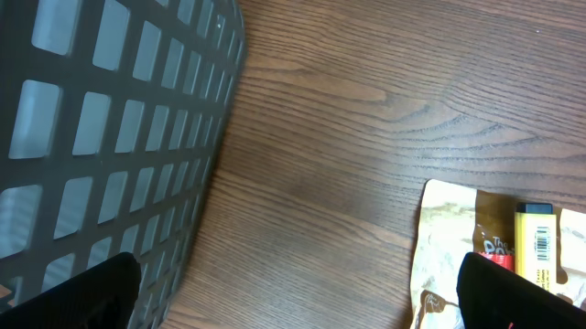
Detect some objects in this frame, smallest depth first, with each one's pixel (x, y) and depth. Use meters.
gray plastic basket: [114, 113]; 0.125 m
yellow box: [535, 234]; 0.221 m
brown and white package: [455, 220]; 0.257 m

